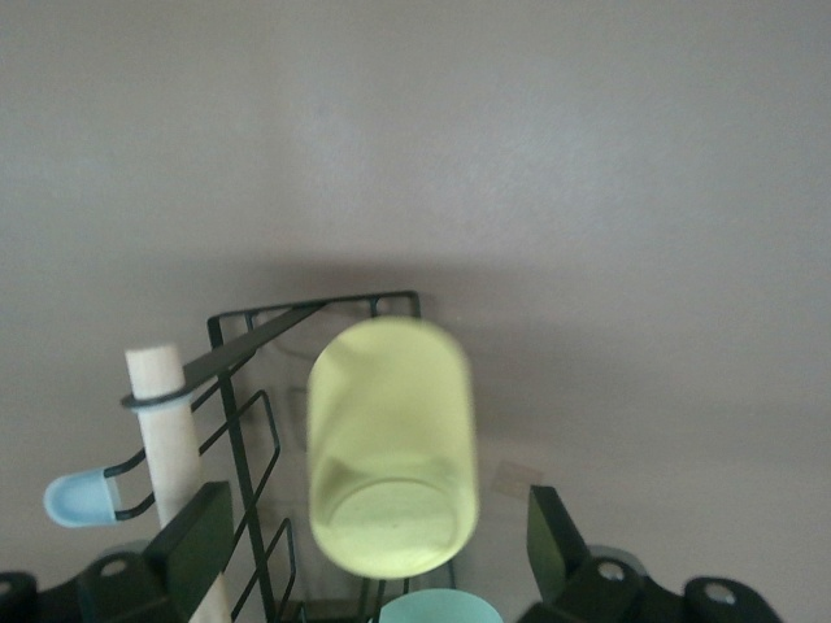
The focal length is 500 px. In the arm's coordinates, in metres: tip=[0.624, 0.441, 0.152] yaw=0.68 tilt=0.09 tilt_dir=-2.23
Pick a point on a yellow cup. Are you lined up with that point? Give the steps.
Yellow cup: at (391, 454)
Where the gripper would land: (385, 496)
Error right in the image ≈ 0.002 m
Error up in the image ≈ 0.012 m
Image right, in the arm's axes = (cos(yaw), sin(yaw)) = (cos(0.68), sin(0.68)) = (0.778, 0.629)
Image up, in the arm's axes = (-sin(yaw), cos(yaw)) = (-0.629, 0.778)
Move = error right × image right + error up × image up = 0.002 × (0.778, 0.629) + 0.012 × (-0.629, 0.778) = (-0.006, 0.011) m
Target = tip + move = (0.624, 0.441) + (-0.006, 0.011) = (0.618, 0.452) m
Distance to move = √((-0.006)² + 0.011²) = 0.013 m
Lined up (within 0.02 m)? 0.013 < 0.02, so yes
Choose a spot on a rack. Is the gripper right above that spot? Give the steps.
Rack: at (231, 413)
Where the gripper would land: (385, 496)
Error right in the image ≈ -0.120 m
Error up in the image ≈ -0.025 m (measured in the arm's xy plane; from this camera angle, the point appears above the landing spot)
Image right, in the arm's axes = (cos(yaw), sin(yaw)) = (cos(0.68), sin(0.68)) = (0.778, 0.629)
Image up, in the arm's axes = (-sin(yaw), cos(yaw)) = (-0.629, 0.778)
Move = error right × image right + error up × image up = -0.120 × (0.778, 0.629) + (-0.025) × (-0.629, 0.778) = (-0.078, -0.095) m
Target = tip + move = (0.624, 0.441) + (-0.078, -0.095) = (0.546, 0.346) m
Distance to move = √((-0.078)² + (-0.095)²) = 0.123 m
Lined up (within 0.02 m)? 0.123 ≥ 0.02, so no
